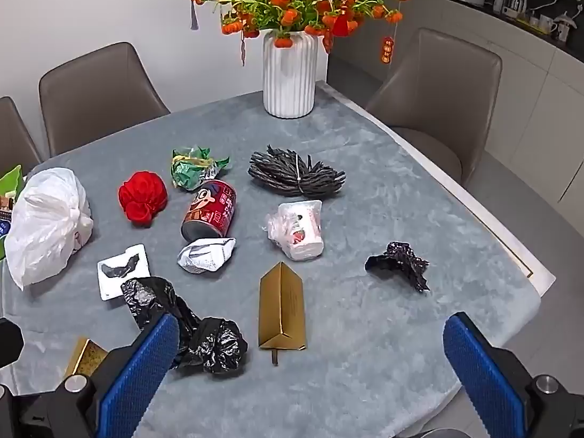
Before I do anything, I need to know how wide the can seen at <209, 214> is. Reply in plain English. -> A grasp on the can seen at <209, 214> requires a jaw opening of about 6.3 cm.
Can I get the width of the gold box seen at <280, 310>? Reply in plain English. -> In reality, the gold box seen at <280, 310> is 5.4 cm wide.
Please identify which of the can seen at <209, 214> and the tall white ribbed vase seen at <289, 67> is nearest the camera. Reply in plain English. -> Comparing the can seen at <209, 214> with the tall white ribbed vase seen at <289, 67>, the nearer to the camera is the can.
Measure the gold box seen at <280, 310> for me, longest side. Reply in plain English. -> Lengthwise, the gold box seen at <280, 310> comes in at around 10.4 cm.
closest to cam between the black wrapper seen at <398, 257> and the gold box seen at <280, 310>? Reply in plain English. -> Between the black wrapper seen at <398, 257> and the gold box seen at <280, 310>, the one that comes first in depth is the gold box.
